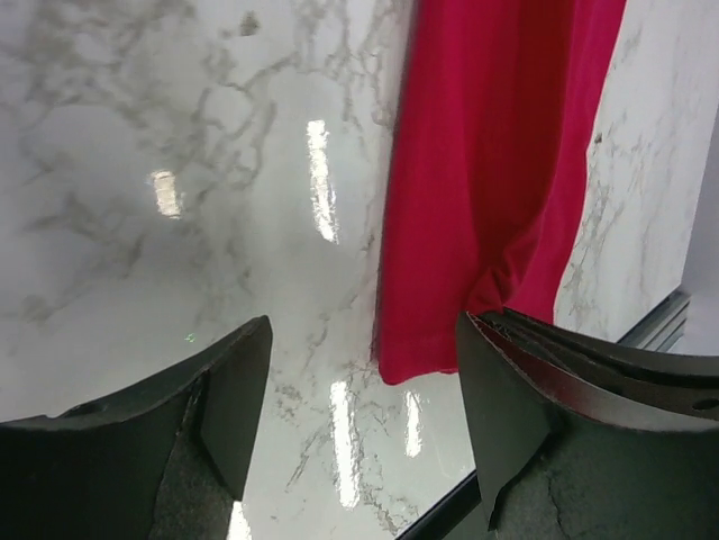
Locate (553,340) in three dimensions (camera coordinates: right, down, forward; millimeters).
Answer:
(86, 32, 202)

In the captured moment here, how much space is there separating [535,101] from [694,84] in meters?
0.37

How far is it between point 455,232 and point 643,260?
37.1 cm

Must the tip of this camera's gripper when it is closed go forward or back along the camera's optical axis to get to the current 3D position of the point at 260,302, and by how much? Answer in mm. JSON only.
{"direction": "forward", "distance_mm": 22}

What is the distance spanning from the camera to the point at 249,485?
0.19 meters

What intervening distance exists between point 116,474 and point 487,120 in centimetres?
22.2

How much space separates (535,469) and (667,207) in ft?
1.78

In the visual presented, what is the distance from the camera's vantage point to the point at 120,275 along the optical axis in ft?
0.45

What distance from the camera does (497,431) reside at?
10.6 cm

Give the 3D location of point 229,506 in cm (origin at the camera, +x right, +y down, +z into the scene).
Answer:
(-3.4, 5.8, 10.7)

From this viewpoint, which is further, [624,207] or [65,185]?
[624,207]

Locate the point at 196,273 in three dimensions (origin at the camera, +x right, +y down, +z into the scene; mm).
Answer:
(-59, 1, 152)

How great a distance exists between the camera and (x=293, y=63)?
158 millimetres

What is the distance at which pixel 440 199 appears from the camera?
0.701 ft

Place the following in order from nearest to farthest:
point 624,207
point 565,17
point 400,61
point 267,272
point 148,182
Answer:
point 148,182
point 267,272
point 400,61
point 565,17
point 624,207

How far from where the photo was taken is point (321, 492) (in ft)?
0.72

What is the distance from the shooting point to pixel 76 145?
12.1 cm

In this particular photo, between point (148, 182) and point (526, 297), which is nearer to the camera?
point (148, 182)

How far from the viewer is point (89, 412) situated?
73 mm

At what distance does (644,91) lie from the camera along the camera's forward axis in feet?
1.25

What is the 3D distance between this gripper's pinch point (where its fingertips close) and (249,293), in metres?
0.05

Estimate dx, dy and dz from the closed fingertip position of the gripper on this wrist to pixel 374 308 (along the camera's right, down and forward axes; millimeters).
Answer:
(6, -1, 66)

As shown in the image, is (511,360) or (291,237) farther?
(291,237)

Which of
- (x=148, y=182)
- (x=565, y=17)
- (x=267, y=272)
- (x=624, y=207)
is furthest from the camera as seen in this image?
(x=624, y=207)

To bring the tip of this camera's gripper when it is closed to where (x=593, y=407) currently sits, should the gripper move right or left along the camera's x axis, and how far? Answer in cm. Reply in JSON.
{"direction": "right", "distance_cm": 4.1}

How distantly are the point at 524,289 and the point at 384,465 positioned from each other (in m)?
0.15

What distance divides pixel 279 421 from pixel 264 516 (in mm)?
47
